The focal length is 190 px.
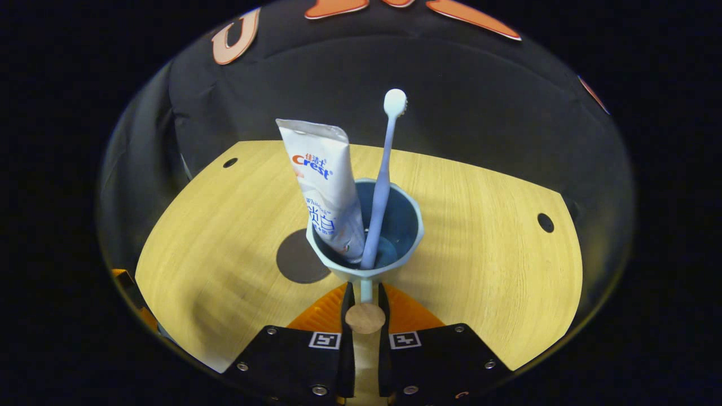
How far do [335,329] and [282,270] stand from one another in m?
0.174

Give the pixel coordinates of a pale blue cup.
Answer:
(370, 274)

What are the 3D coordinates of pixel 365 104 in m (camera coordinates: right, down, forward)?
(0.007, -0.227, 0.297)

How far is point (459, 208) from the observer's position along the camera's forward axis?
0.859 feet

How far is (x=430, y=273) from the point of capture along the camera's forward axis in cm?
19.8

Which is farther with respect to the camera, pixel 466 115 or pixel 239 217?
pixel 239 217

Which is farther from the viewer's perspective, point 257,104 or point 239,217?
point 257,104

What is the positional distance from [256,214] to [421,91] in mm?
379

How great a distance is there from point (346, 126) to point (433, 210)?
0.275m

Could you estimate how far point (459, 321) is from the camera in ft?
0.483

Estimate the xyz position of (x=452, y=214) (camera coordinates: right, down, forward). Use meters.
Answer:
(0.140, 0.012, 0.256)

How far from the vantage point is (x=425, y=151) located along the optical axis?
35.3cm

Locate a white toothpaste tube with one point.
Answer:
[325,186]

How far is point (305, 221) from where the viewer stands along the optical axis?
27.0cm

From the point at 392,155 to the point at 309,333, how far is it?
37.5 centimetres

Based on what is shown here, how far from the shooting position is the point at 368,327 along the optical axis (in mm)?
74

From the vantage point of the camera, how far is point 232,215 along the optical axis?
0.947ft

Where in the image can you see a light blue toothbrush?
(383, 168)

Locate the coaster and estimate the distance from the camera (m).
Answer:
(299, 257), 0.225 m

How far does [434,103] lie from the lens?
0.807 feet

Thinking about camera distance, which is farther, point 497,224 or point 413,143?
point 413,143
